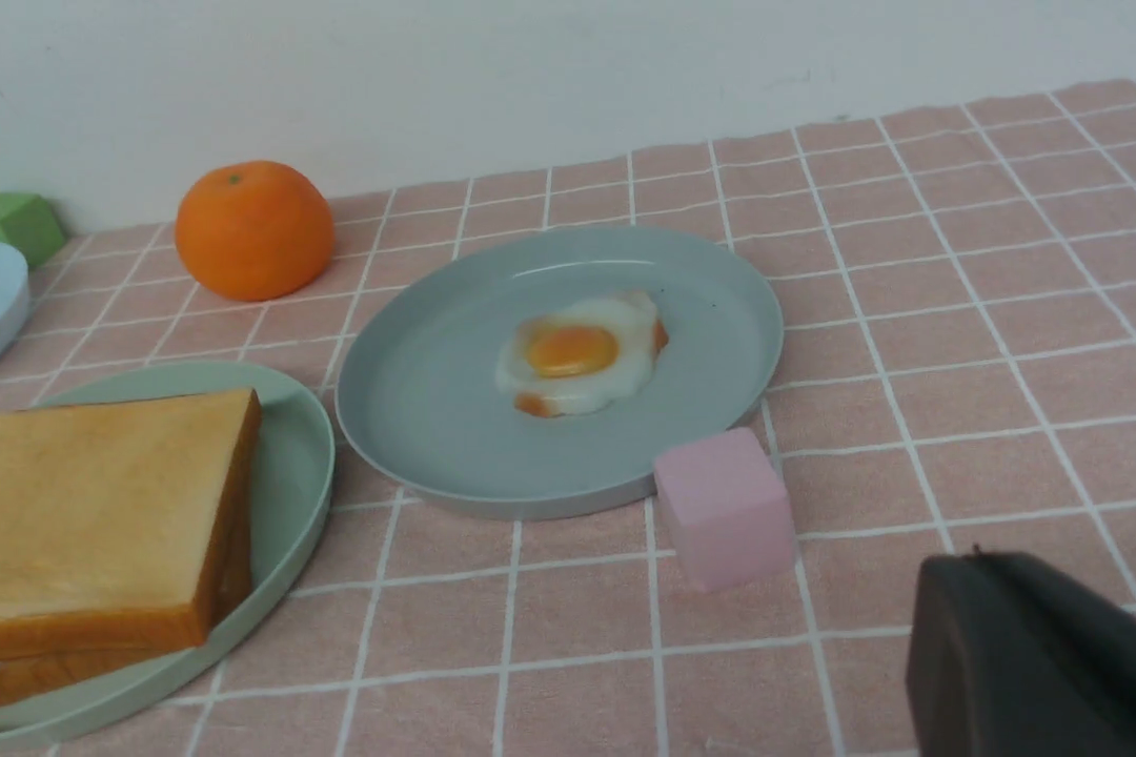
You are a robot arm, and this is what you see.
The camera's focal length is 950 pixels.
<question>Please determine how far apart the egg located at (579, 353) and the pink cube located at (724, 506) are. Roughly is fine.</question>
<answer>134 millimeters</answer>
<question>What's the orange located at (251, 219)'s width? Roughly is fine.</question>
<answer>76 millimeters</answer>
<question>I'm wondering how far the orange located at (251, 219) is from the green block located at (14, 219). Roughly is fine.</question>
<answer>202 millimeters</answer>
